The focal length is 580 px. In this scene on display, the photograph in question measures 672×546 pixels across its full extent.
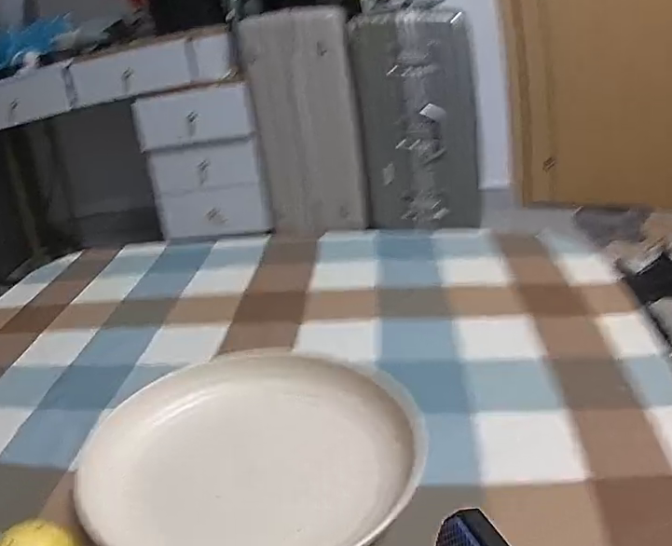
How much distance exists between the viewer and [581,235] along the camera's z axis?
1.948 metres

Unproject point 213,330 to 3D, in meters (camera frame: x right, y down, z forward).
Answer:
(-0.107, 0.050, 0.495)

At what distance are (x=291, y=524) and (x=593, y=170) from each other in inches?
88.63

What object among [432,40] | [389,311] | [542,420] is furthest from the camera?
[432,40]

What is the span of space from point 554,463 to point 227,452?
0.203 m

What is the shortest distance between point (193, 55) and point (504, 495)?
63.03 inches

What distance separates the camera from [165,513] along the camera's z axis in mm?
289

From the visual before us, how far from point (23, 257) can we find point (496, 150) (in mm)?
1924

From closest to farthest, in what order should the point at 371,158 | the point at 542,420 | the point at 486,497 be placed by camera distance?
the point at 486,497
the point at 542,420
the point at 371,158

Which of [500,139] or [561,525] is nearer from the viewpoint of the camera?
[561,525]

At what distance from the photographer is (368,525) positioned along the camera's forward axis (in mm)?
275

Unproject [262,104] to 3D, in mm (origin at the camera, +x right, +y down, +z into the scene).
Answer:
(-198, -497, 1630)

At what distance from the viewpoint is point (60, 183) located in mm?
2163

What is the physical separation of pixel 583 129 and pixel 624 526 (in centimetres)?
214.7

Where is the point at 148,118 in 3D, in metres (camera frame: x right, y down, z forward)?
(-0.552, -0.489, 1.656)

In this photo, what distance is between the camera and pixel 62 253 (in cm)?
211.4

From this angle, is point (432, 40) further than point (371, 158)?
No

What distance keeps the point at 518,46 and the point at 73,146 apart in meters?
1.815

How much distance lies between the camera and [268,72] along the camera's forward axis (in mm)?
1586

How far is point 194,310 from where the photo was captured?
533 millimetres

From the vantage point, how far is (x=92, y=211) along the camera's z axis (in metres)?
2.245

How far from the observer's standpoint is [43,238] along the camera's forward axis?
2.099m
